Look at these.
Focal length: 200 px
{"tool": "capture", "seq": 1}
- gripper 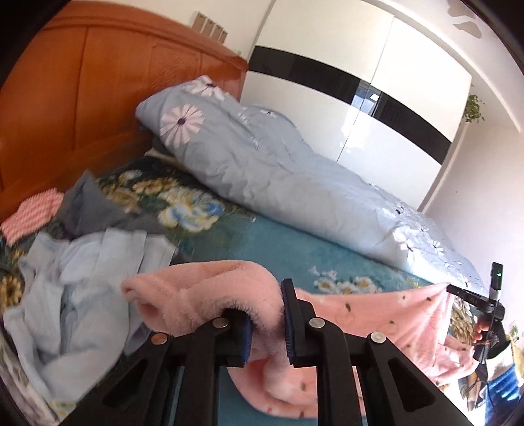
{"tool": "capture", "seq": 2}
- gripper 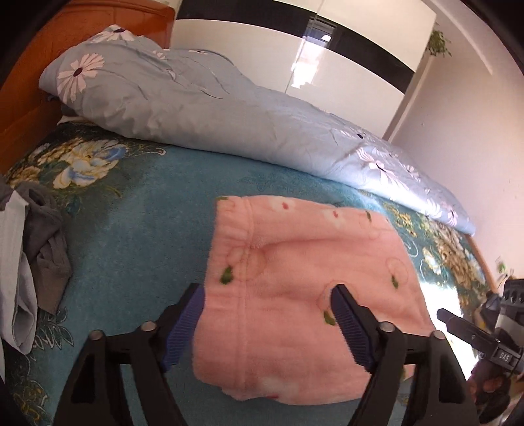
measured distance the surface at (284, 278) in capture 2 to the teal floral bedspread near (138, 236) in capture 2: 20.7 cm
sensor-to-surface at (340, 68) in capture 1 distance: 129.5 cm
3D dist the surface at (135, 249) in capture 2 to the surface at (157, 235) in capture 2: 3.9 cm
